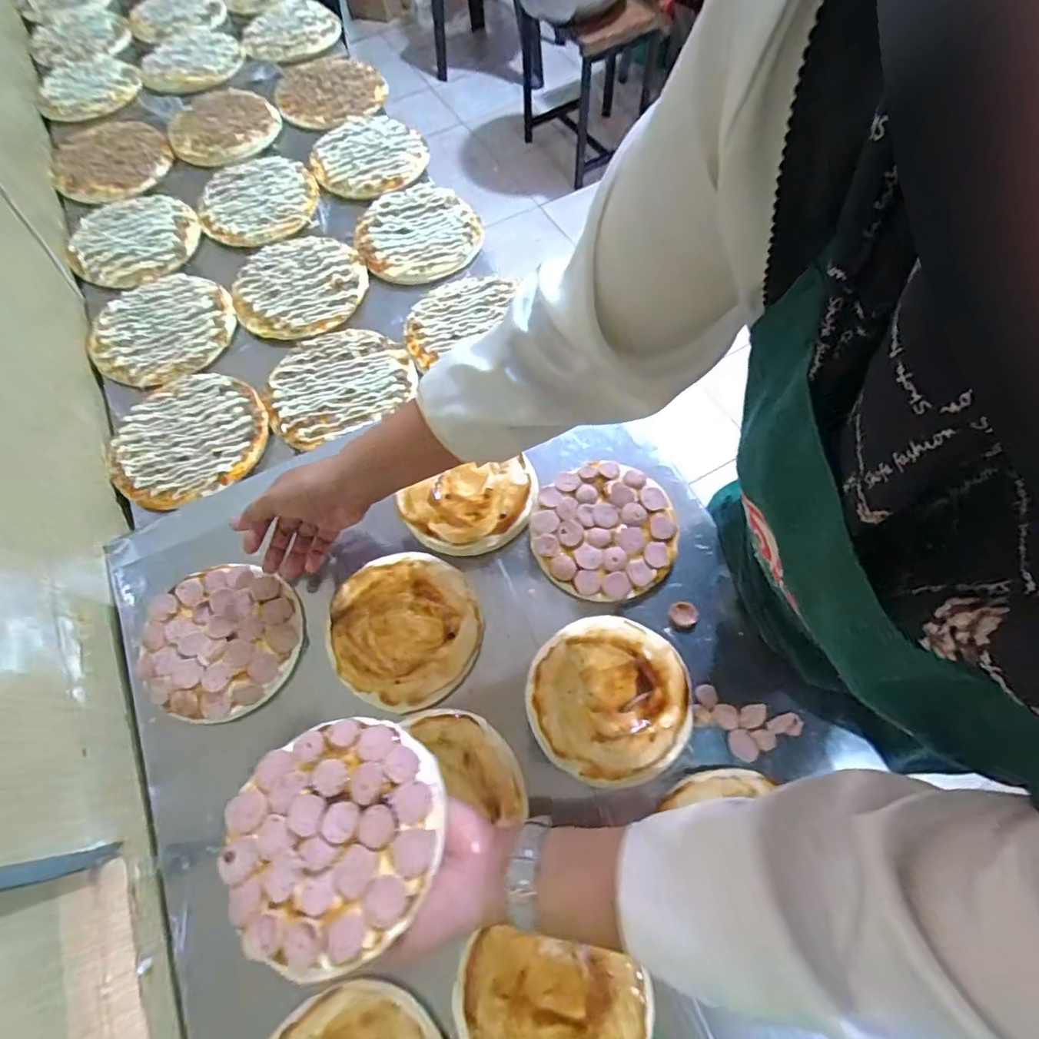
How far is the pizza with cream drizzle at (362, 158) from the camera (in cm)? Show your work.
Edge pixels: (308, 158), (429, 158)
True span ≈ 21.3 cm
Apparent span = 429 - 308 = 121 px
Focal length ≈ 530 px
Depth = focal length · true span / apparent span = 530 · 21.3 / 121 = 93.3 cm
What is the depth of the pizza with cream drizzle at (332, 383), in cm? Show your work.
Edge pixels: (268, 413), (408, 353)
True span ≈ 20.9 cm
Apparent span = √((408 - 268)² + (413 - 353)²) = 152 px
Depth = focal length · true span / apparent span = 530 · 20.9 / 152 = 72.9 cm
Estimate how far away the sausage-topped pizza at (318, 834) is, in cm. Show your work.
Edge pixels: (330, 721), (330, 981)
True span ≈ 17.5 cm
Apparent span = 981 - 721 = 260 px
Depth = focal length · true span / apparent span = 530 · 17.5 / 260 = 35.7 cm
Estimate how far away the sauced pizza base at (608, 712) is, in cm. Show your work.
Edge pixels: (608, 615), (608, 787)
True span ≈ 15.8 cm
Apparent span = 787 - 615 = 172 px
Depth = focal length · true span / apparent span = 530 · 15.8 / 172 = 48.7 cm
